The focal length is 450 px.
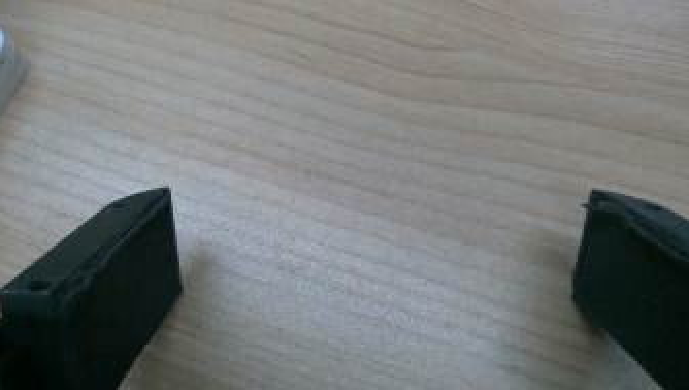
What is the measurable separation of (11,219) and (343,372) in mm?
86

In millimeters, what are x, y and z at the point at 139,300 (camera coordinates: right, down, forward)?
(-33, 17, 72)

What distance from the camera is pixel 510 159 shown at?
0.113m

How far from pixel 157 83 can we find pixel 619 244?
11.4 centimetres

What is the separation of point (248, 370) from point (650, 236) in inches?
3.00

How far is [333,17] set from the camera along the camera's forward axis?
5.19 inches

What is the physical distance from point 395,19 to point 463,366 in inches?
3.76

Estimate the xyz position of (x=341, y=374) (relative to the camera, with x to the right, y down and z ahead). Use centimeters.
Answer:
(-0.1, 3.6, 9.2)

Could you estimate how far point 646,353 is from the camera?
7.1cm

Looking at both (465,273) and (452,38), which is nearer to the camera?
(465,273)

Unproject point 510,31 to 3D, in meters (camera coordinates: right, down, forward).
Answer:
(0.048, -0.048, 0.130)

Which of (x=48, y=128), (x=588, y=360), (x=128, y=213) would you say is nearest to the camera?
(x=128, y=213)

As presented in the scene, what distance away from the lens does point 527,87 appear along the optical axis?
0.399 ft

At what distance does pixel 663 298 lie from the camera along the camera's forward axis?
0.220 ft

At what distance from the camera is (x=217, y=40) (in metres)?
0.128

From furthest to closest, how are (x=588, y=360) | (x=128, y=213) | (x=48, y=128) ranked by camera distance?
(x=48, y=128)
(x=588, y=360)
(x=128, y=213)

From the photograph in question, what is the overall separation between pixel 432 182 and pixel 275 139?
0.134 feet

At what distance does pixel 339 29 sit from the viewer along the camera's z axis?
0.130 m

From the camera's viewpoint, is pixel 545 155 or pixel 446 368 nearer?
pixel 446 368

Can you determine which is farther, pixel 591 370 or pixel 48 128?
pixel 48 128

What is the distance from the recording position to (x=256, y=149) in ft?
0.372

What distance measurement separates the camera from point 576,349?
95 mm
